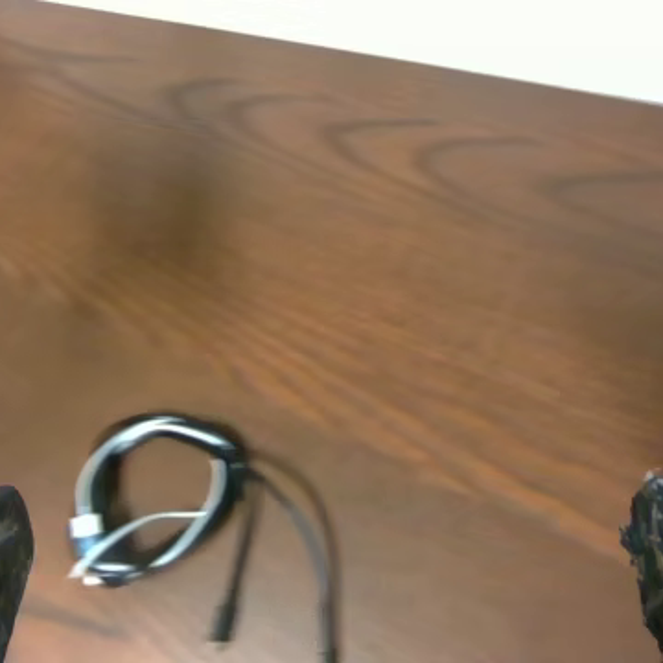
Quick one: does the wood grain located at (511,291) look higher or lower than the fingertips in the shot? higher
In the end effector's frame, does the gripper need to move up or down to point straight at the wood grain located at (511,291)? down
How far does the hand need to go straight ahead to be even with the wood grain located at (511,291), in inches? 13.0
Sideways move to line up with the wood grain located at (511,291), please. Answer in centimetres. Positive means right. 13.6
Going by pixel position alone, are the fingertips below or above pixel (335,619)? above
